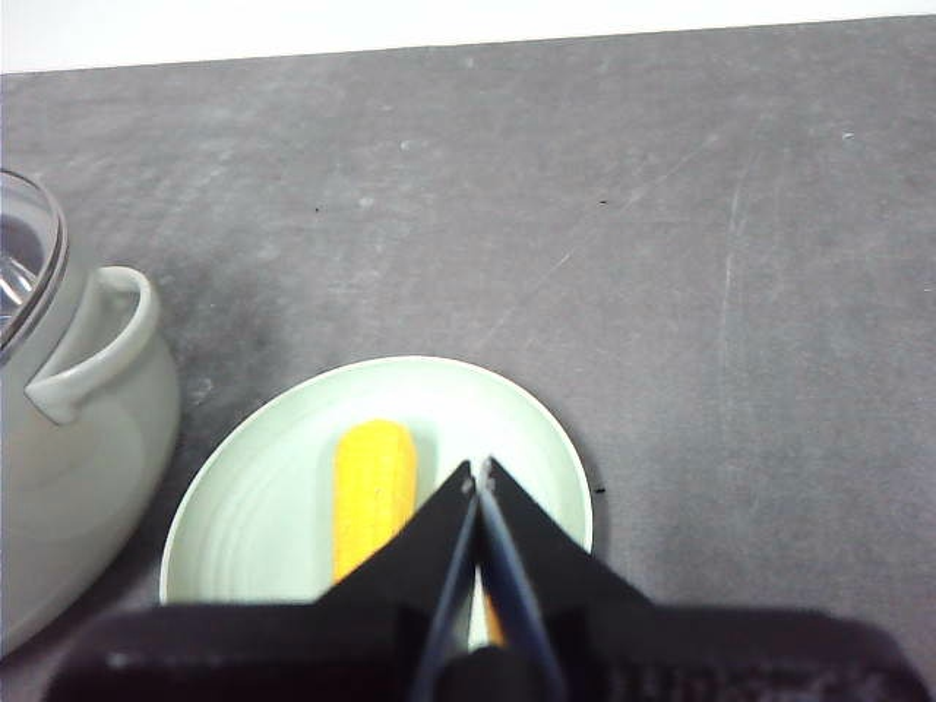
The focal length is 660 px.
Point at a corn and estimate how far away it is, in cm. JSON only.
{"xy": [373, 490], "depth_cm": 30.3}
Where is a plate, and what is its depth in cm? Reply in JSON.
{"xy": [262, 511], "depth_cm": 34.3}
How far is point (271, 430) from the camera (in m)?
0.36
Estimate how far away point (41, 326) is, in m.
0.27
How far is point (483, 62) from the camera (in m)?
0.68
